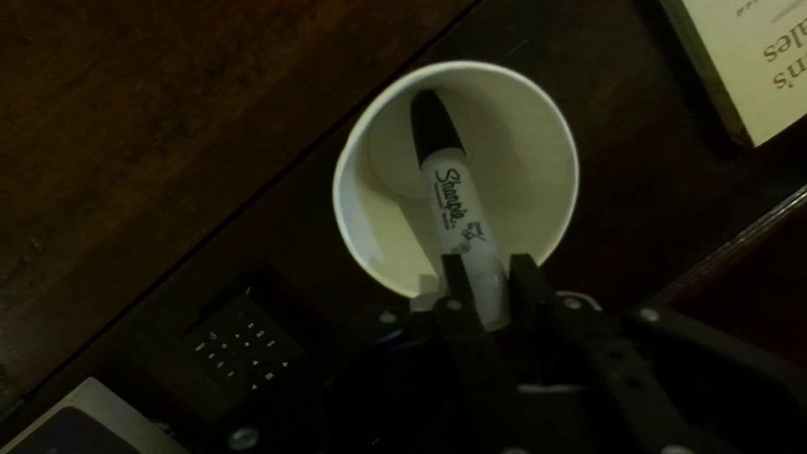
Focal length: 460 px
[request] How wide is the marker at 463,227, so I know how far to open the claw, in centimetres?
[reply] The marker at 463,227: about 2.0 centimetres.
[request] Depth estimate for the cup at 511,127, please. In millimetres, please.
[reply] The camera is 199 millimetres from the cup at 511,127.
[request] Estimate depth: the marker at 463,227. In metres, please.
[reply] The depth is 0.184 metres.
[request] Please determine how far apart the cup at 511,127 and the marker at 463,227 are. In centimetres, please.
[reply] It comes to 5.1 centimetres.
